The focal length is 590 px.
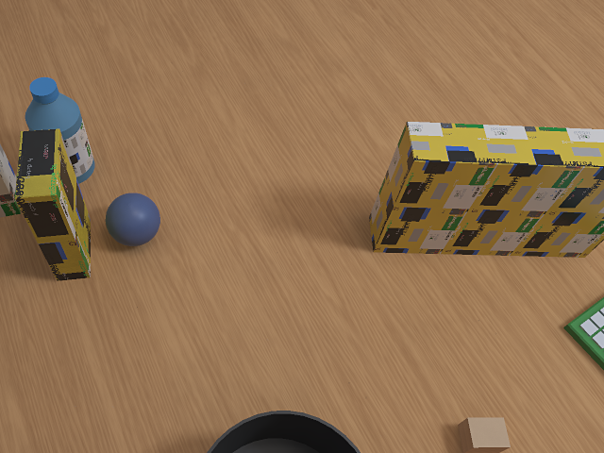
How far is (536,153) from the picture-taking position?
0.641 meters

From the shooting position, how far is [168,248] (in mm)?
744

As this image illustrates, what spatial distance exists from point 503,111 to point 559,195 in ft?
0.990

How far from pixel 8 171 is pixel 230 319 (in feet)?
1.108

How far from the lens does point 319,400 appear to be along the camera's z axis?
66.4 centimetres

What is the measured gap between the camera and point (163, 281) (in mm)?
718

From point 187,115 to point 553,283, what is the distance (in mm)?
558

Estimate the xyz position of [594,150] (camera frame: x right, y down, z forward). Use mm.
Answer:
(315, -82, 653)

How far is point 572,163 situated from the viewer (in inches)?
25.16

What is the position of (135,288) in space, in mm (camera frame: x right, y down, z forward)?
(-204, 76, 709)

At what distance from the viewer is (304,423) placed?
57.6 cm

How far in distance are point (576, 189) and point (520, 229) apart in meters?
0.091

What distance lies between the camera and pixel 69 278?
701 millimetres

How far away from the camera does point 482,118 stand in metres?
0.932

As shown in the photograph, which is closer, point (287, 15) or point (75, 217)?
point (75, 217)
